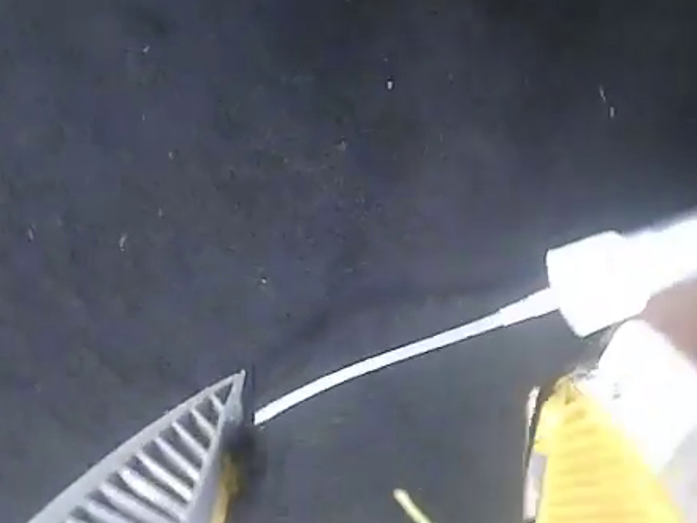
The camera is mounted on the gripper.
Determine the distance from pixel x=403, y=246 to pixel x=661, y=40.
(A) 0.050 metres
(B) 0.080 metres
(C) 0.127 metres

(B) 0.080 metres

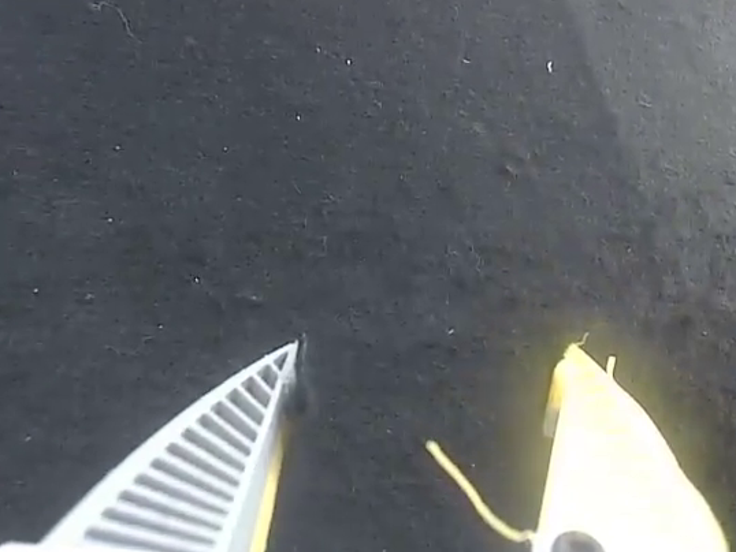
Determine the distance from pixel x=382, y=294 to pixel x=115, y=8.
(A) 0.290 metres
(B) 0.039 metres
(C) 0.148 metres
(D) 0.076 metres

(C) 0.148 metres

